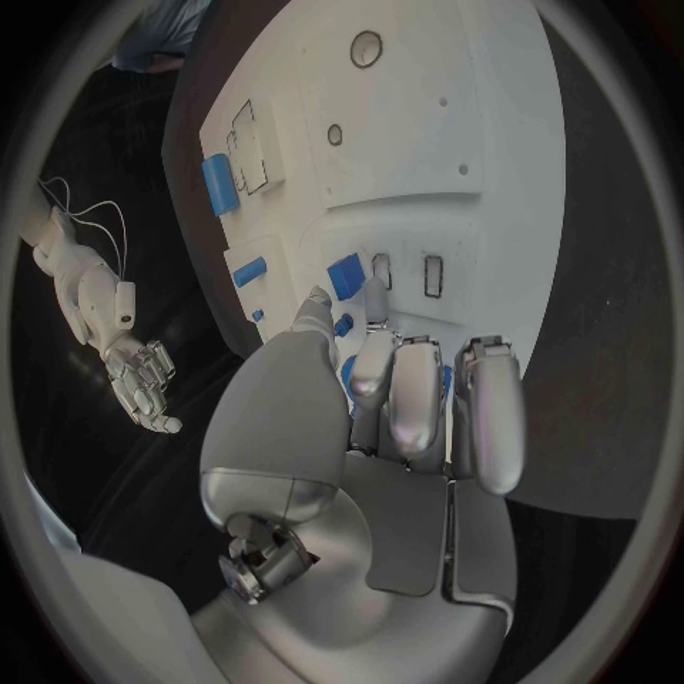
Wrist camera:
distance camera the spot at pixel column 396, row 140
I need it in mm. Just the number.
86
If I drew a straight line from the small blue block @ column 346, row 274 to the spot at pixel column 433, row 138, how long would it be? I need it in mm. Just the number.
88
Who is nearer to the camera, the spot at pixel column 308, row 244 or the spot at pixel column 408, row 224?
spot at pixel column 408, row 224
